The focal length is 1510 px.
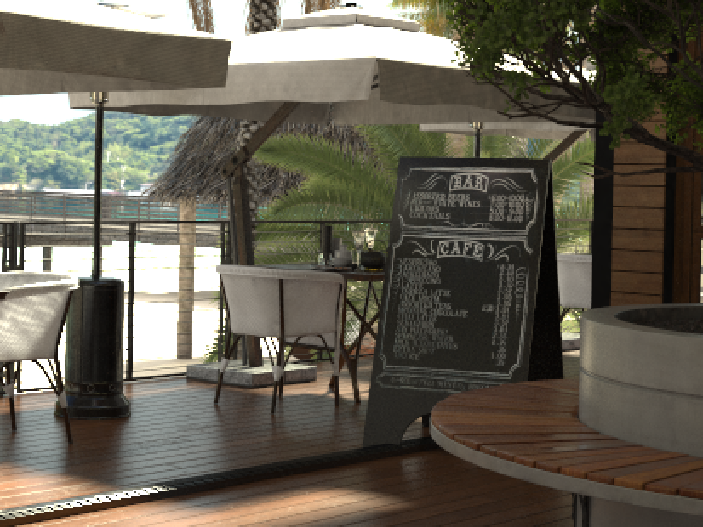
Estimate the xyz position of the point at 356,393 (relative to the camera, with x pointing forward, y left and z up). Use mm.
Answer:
(8710, -25, -742)

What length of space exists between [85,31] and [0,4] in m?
0.36

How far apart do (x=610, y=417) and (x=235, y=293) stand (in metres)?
3.99

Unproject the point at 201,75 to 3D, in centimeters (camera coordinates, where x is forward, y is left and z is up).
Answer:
(641, 64, 81)

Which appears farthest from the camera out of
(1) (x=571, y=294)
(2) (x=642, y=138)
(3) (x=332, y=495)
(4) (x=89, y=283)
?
(1) (x=571, y=294)

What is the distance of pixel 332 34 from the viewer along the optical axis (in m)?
8.32

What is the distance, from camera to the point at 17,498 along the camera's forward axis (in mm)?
5840

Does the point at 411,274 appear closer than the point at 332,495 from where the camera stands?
No

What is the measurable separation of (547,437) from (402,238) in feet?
9.86

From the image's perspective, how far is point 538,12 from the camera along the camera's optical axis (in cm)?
392

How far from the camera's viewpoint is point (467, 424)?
4684mm

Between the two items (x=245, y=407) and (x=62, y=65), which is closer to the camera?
(x=62, y=65)

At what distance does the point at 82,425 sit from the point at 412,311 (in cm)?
177

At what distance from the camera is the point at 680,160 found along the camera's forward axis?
8285 mm

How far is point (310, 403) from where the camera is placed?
860 centimetres

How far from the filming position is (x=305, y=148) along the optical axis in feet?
51.7

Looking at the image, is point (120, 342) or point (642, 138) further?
point (120, 342)

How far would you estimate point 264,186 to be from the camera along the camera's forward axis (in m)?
24.6

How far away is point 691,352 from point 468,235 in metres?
3.03

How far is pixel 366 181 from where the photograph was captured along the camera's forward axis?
52.0 feet

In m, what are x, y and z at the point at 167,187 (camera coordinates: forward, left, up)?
(26.27, 3.22, 1.33)

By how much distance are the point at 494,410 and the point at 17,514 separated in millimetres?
1775

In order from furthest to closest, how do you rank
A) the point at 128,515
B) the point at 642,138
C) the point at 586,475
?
the point at 128,515, the point at 642,138, the point at 586,475
